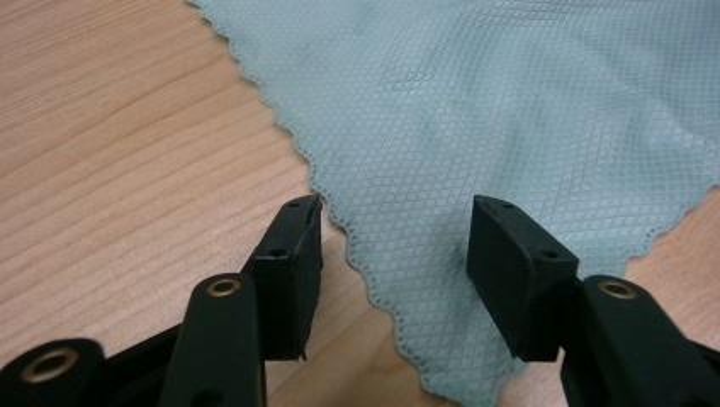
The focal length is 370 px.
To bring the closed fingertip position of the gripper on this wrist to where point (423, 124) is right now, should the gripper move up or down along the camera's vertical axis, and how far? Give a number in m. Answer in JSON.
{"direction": "up", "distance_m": 0.036}

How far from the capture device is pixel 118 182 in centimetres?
12.2

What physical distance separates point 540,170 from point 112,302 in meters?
0.139

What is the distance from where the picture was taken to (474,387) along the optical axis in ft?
0.301

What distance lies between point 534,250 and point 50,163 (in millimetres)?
152

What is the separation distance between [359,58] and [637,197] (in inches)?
4.34

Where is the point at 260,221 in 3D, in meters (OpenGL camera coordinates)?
(-0.031, -0.005, -0.116)

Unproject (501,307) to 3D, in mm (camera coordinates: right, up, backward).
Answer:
(30, -22, -78)

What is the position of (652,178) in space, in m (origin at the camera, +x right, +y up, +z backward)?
(0.098, 0.008, -0.122)

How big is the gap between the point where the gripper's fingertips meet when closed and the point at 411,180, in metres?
0.019

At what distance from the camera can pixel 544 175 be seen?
0.123 meters

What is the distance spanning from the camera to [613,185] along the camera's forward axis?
0.121 metres

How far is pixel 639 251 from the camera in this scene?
0.111m

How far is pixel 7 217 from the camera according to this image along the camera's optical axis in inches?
4.60

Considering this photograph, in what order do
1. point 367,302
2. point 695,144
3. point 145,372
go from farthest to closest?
point 695,144, point 367,302, point 145,372

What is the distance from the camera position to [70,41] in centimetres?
15.2

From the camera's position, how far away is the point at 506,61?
145 mm

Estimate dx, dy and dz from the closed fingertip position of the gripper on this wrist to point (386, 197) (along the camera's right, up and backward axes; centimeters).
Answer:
(-0.1, 1.0, -0.6)

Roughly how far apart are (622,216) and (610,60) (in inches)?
2.76

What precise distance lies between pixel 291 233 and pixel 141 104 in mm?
101

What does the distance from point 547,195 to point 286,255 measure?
3.60 inches

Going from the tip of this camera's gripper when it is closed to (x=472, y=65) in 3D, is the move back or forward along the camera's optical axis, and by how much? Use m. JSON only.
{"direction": "forward", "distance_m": 0.030}

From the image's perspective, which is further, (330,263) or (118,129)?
(118,129)

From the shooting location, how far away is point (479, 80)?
0.141m

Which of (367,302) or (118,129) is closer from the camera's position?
(367,302)

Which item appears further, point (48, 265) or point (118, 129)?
point (118, 129)

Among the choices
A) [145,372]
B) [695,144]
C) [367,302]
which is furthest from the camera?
[695,144]
